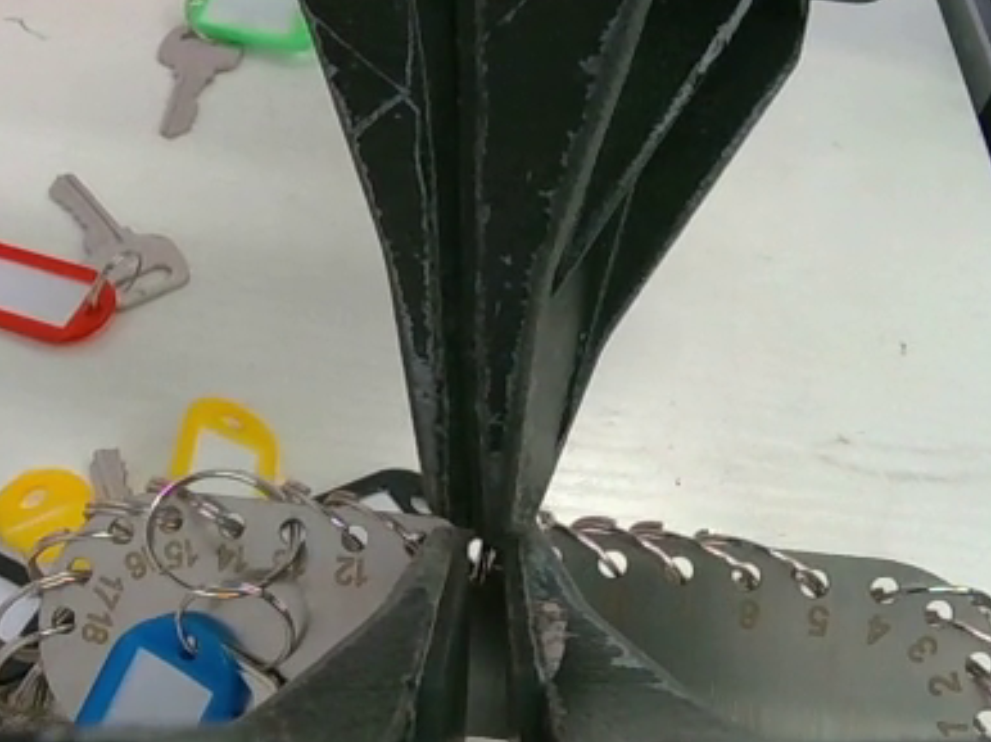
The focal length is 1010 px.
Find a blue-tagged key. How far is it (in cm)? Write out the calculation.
Position in the image: (152, 681)
Opposite edges: (101, 668), (237, 668)
Size in the image = 237 − 101 = 136 px
Real size ≈ 2.1 cm
Depth = focal length × real size ÷ size in the image = 1010 × 2.1 ÷ 136 = 15.6 cm
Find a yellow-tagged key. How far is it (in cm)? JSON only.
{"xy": [42, 501], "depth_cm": 20.6}
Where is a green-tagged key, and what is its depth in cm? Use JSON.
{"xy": [242, 8], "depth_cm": 30.6}
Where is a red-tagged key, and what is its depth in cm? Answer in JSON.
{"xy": [50, 299], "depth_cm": 23.7}
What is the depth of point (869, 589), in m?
0.14
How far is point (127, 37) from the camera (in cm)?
30.8
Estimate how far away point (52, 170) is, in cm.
26.8
